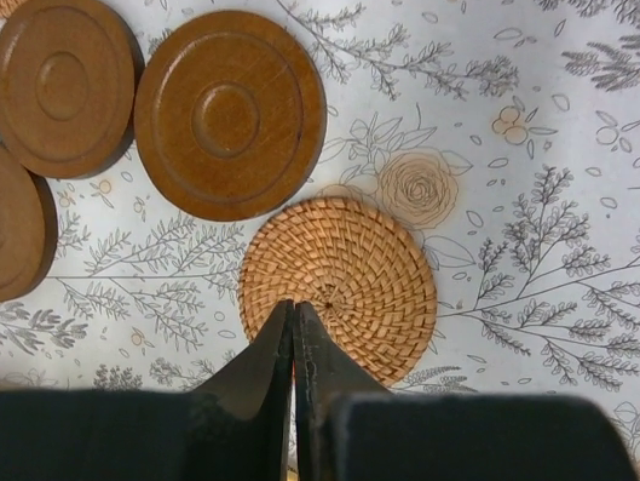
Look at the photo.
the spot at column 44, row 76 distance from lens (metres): 0.278
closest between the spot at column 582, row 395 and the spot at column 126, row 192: spot at column 582, row 395
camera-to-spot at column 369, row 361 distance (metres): 0.246
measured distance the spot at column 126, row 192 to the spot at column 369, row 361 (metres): 0.174
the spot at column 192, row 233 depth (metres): 0.272
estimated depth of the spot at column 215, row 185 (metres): 0.256
